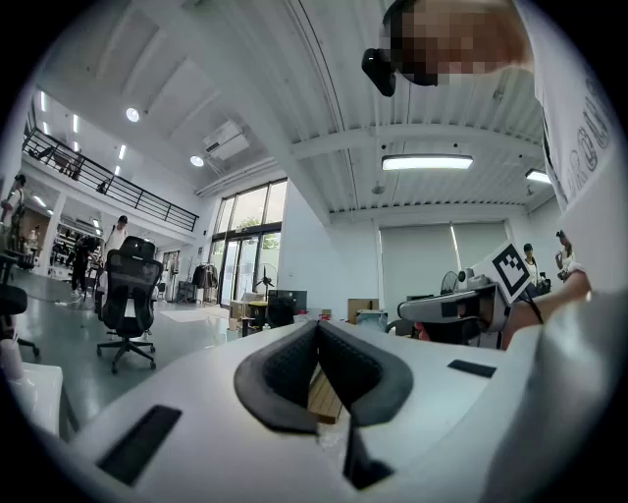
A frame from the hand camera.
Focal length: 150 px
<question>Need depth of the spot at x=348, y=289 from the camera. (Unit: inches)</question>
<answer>113.7 in</answer>
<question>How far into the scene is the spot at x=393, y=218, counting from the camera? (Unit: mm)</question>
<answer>2892 mm</answer>
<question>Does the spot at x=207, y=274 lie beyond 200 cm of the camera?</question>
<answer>Yes</answer>
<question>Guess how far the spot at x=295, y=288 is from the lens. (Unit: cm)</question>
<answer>325.0 cm</answer>
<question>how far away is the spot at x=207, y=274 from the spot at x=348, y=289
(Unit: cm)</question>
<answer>423.8 cm</answer>
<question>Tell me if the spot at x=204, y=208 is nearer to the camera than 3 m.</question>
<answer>No</answer>
